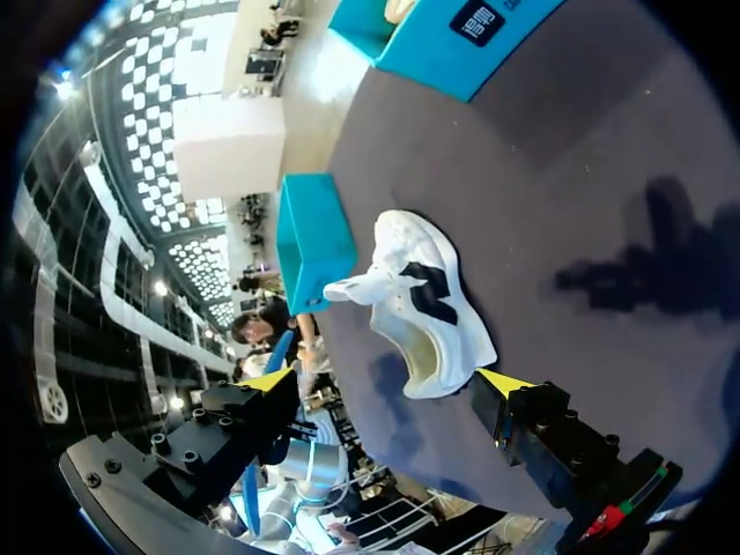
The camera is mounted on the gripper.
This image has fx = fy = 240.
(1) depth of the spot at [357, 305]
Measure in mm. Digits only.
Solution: 638
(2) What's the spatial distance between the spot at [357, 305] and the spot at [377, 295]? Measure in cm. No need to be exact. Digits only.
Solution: 36
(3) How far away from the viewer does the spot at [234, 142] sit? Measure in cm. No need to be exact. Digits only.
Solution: 401
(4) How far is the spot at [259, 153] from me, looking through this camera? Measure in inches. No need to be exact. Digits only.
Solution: 179
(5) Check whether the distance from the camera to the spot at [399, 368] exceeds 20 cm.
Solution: yes
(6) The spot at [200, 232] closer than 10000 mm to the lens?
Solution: yes
